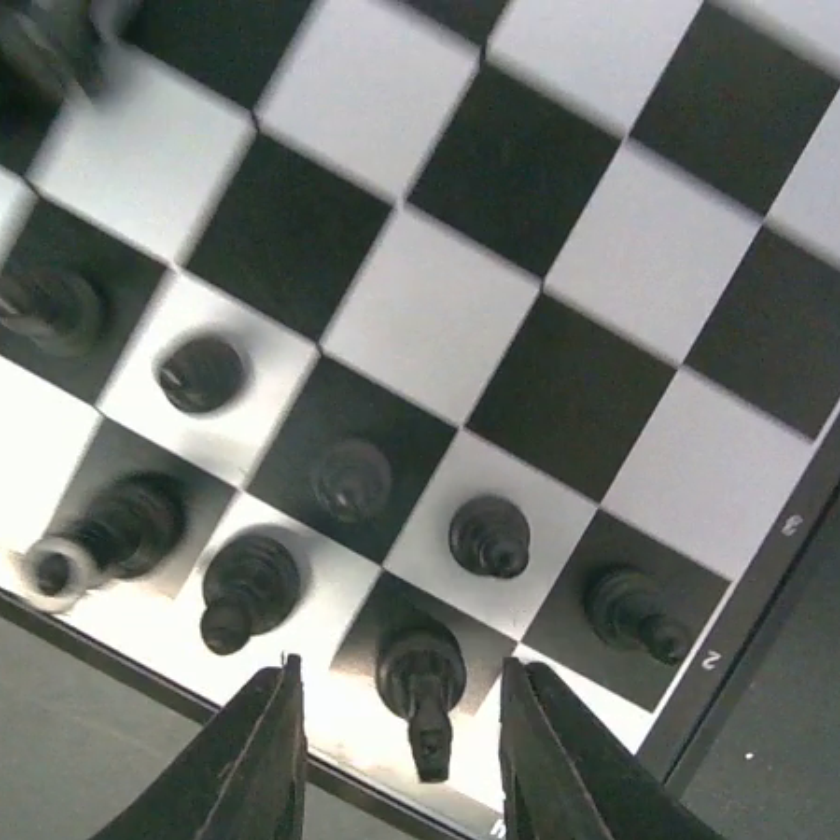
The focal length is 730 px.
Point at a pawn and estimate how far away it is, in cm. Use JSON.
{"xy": [251, 579], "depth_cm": 13.2}
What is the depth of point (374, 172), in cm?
13.9
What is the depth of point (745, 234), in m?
0.141
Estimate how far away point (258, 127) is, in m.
0.138
